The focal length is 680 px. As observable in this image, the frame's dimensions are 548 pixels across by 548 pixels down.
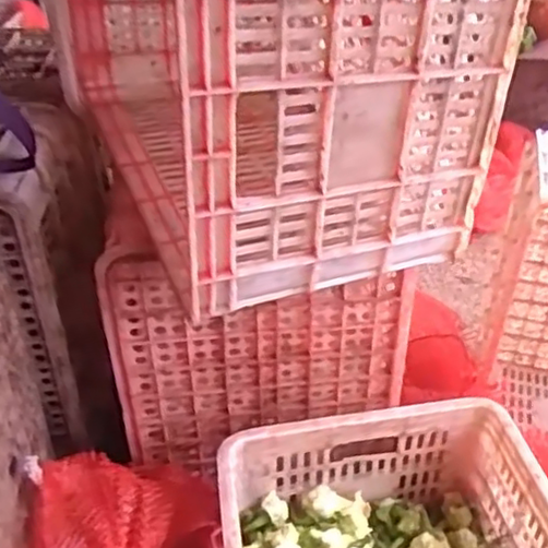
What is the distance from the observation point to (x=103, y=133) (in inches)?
35.86

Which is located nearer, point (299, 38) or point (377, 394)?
point (299, 38)

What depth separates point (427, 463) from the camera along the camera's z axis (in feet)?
2.870

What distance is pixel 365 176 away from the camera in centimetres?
59.7

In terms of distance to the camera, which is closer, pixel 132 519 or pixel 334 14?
pixel 334 14

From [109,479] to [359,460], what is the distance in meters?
0.292

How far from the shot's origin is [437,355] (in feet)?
3.273

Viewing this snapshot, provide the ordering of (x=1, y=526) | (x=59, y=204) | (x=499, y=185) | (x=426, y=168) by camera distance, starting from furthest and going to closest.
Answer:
1. (x=499, y=185)
2. (x=59, y=204)
3. (x=1, y=526)
4. (x=426, y=168)

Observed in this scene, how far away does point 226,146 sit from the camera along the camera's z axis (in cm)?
52.0

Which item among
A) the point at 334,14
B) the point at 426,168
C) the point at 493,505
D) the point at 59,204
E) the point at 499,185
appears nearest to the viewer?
the point at 334,14

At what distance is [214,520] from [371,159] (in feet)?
1.524

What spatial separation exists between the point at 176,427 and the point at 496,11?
0.609 metres

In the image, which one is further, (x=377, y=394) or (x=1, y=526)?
(x=377, y=394)

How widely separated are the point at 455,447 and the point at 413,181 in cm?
41.5

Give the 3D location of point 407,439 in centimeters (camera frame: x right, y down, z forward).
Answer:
(17.0, 20.9, 83.6)

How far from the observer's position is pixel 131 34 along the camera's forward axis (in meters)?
0.963

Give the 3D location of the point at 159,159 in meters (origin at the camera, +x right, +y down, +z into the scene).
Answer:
(-0.123, -0.130, 0.838)

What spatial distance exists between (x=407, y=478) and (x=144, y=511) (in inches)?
13.21

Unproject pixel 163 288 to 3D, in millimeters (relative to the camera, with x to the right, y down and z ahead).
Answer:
(-111, 17, 768)

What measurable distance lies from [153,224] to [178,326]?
12.5cm

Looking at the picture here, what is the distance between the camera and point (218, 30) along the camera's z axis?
18.73 inches

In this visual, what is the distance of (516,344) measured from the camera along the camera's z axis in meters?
1.237

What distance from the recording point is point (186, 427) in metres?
0.886
